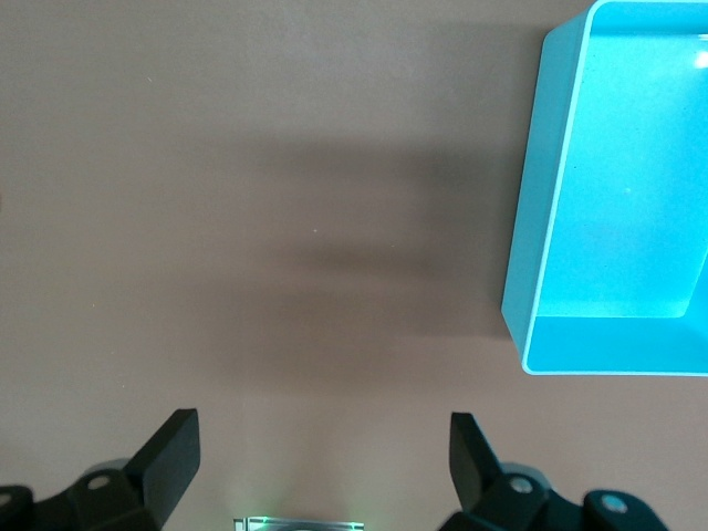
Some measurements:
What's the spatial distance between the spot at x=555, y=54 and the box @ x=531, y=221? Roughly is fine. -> 6 inches
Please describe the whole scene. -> A bright blue, open container sits at the upper right on a plain greyish-brown surface, partly cut off by the photo's edge. Two black gripper fingers reach in from the bottom corners, and a thin strip with a bright green glow shows at the bottom edge between them. The rest of the surface is bare apart from soft shadows and a few tiny specks.
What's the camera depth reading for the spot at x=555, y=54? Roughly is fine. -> 14 inches
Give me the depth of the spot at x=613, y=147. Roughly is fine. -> 17 inches
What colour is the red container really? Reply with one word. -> Blue
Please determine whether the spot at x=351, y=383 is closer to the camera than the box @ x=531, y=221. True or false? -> false
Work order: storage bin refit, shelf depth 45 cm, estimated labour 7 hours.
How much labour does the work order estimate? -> The work order estimates 7 hours of labour.
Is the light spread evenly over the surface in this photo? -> No, there are soft, darker shadows across the middle of the surface.
